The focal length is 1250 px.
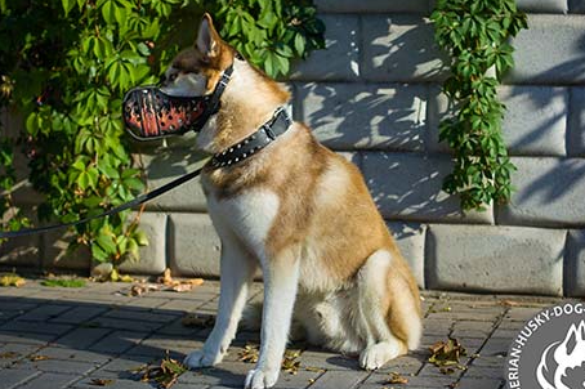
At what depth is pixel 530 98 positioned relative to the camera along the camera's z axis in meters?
6.88

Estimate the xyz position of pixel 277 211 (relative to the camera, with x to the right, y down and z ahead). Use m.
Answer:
(-0.06, 0.08, 5.45)

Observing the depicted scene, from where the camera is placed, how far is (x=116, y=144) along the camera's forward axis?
23.6 ft

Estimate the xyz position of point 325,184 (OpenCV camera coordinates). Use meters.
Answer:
(0.15, -0.04, 5.70)

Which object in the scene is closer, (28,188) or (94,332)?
(94,332)

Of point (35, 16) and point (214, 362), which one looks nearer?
point (214, 362)

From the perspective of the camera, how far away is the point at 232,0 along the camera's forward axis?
689 cm

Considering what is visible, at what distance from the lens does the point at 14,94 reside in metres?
7.26

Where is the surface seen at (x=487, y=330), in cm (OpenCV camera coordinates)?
(99, 69, 638)

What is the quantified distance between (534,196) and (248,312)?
177 centimetres

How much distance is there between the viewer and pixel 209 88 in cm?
547

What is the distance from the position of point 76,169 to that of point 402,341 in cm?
236

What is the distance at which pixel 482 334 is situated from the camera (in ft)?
20.7

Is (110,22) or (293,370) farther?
(110,22)

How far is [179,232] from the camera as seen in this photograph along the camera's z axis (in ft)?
24.4

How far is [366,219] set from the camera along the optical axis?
230 inches

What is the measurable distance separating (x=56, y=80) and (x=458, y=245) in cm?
250

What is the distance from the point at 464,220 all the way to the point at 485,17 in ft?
3.74

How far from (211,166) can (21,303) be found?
6.34 feet

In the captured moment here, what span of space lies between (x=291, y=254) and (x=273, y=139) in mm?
522

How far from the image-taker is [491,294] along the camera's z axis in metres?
7.07
